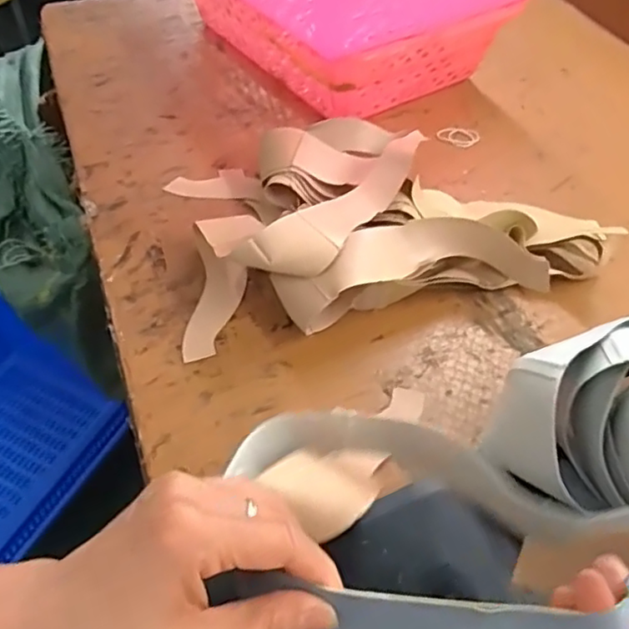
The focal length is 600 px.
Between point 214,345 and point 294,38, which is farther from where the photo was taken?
point 294,38

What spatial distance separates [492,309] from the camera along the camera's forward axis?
56.3 cm

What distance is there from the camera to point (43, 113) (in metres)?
0.762

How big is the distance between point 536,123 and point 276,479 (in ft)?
2.055

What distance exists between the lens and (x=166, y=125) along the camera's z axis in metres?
0.710

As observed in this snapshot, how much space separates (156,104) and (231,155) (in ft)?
0.420

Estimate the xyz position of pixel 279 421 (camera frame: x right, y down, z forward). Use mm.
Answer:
(-21, 63, 368)

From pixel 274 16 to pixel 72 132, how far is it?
0.275 meters

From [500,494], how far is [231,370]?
0.237 m

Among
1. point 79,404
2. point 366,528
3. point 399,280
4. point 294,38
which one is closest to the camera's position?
point 366,528

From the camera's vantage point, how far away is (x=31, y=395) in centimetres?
124.2

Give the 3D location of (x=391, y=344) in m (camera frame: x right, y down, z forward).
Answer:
(0.069, 0.025, 0.534)

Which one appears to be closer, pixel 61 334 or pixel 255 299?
pixel 255 299

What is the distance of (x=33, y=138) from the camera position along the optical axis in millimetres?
732

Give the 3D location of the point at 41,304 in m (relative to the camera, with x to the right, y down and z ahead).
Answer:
(-0.327, -0.015, 0.736)

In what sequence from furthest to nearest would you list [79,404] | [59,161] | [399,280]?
[79,404] → [59,161] → [399,280]

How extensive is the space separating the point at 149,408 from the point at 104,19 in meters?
0.674

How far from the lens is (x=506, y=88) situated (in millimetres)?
797

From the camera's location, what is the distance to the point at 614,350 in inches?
15.80

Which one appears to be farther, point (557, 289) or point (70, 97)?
point (70, 97)

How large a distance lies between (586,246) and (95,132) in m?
0.558

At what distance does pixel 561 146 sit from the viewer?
735 millimetres

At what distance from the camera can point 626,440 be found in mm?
388
